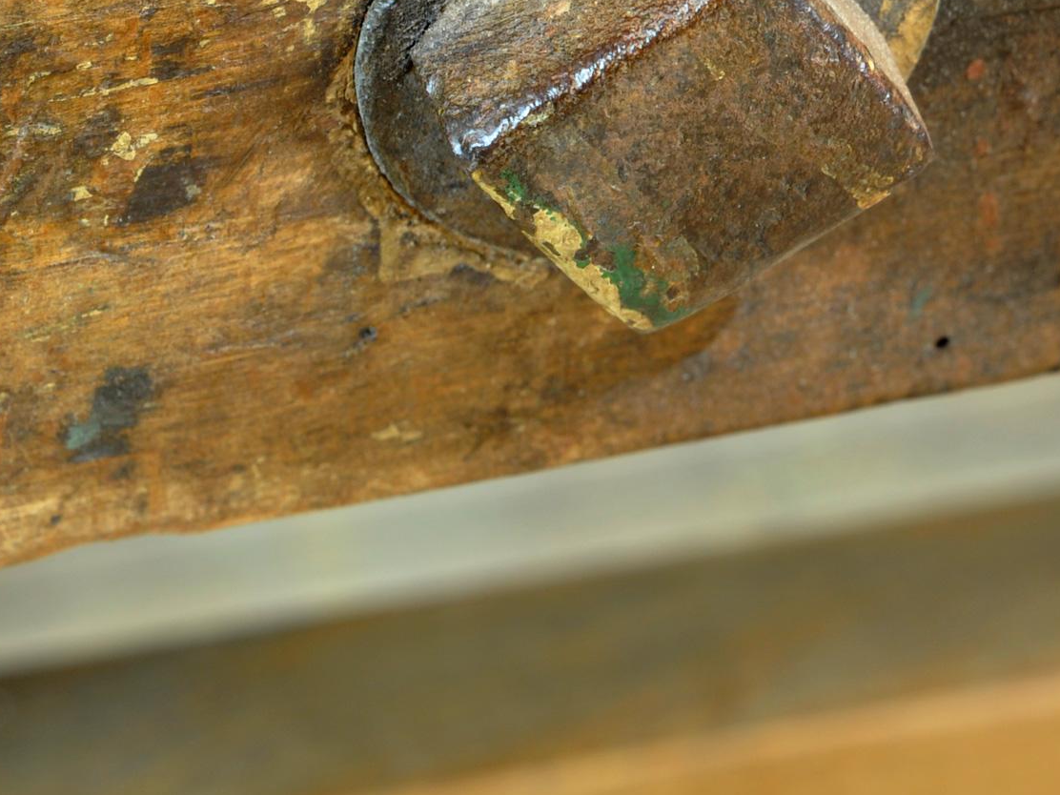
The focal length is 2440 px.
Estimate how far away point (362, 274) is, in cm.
18.5
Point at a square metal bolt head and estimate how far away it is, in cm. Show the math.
Position in the image: (673, 95)
Opposite edges: (414, 61), (924, 127)
Span in pixels = sqrt((924 - 414)^2 + (127 - 61)^2) = 514 px
Physical span: about 3.4 cm
Depth = focal length * physical span / span in pixels = 2440 * 3.4 / 514 = 16.1 cm
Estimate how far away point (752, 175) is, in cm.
16.2
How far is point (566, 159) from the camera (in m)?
0.159
